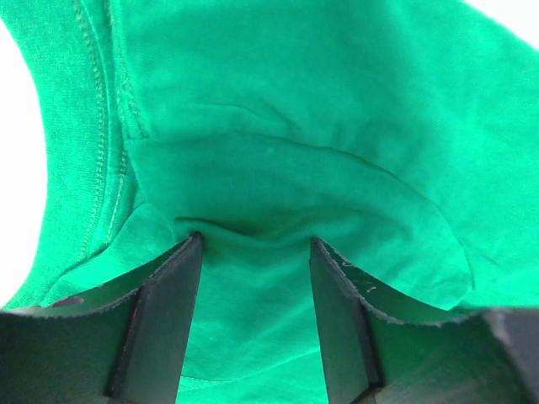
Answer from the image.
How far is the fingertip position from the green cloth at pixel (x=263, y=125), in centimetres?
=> I'd put it at 5.3 centimetres.
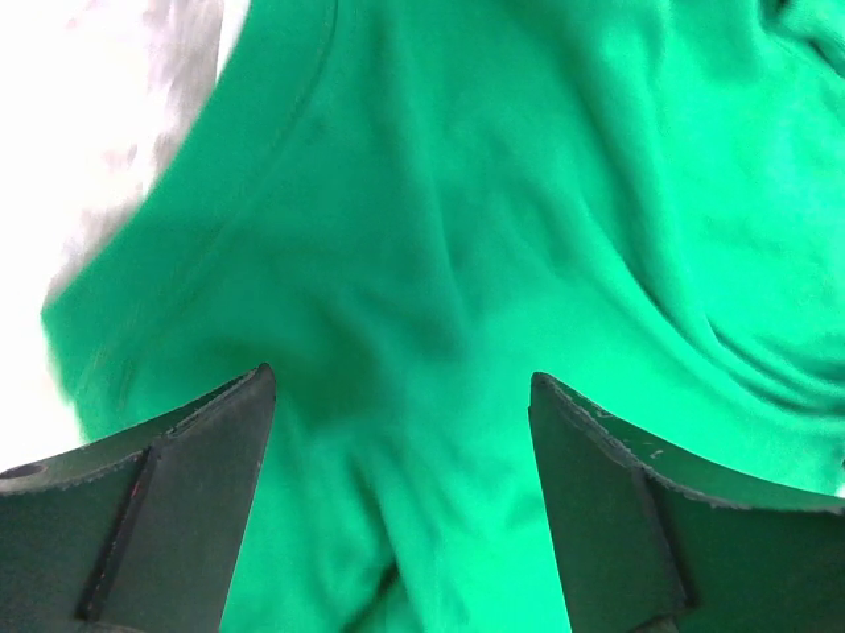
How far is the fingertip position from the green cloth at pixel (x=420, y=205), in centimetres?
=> I'd put it at 5.7 centimetres.
